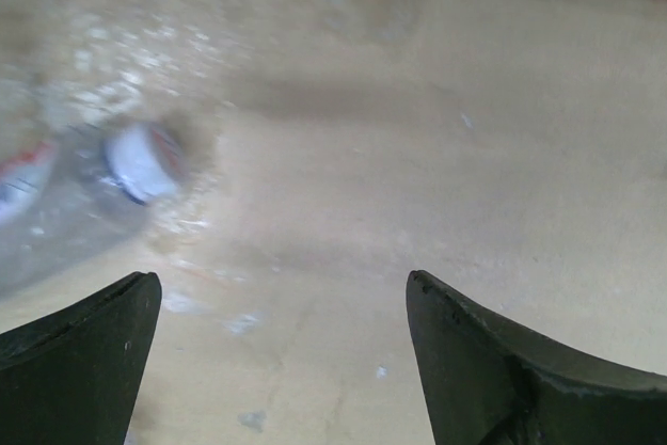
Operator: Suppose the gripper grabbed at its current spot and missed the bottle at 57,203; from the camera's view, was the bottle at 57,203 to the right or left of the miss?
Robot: left
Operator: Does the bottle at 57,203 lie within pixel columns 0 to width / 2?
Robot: yes
